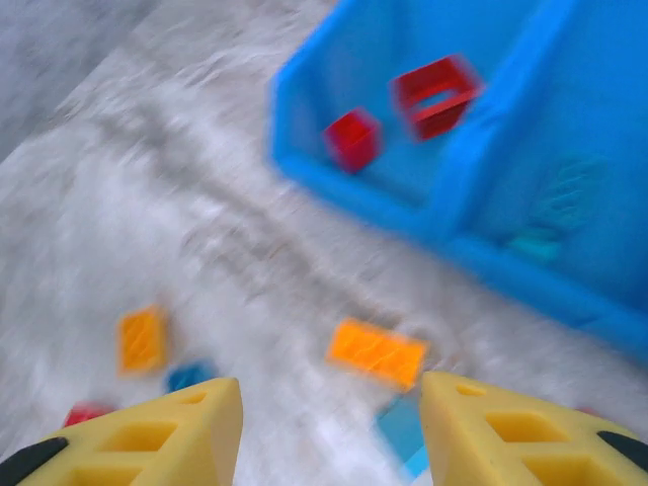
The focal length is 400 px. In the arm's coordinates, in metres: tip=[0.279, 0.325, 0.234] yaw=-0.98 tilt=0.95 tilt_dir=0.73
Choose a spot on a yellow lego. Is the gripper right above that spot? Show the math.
Yellow lego: pixel (362, 346)
Spot straight below the gripper: (386, 431)
Gap right in the picture ~ -0.013 m
Gap up in the picture ~ 0.057 m
Picture right, in the arm's axes = (cos(yaw), sin(yaw)) = (cos(-0.98), sin(-0.98)) = (0.557, -0.830)
Picture up, in the arm's axes = (-sin(yaw), cos(yaw)) = (0.830, 0.557)
Move = gap right * picture right + gap up * picture up = -0.013 * (0.557, -0.830) + 0.057 * (0.830, 0.557) = (0.040, 0.043) m
New position = tip + move = (0.279, 0.325) + (0.040, 0.043) = (0.319, 0.368) m
Distance to move = sqrt(0.040**2 + 0.043**2) = 0.059 m
Lined up (within 0.02 m)? 0.059 >= 0.02, so no
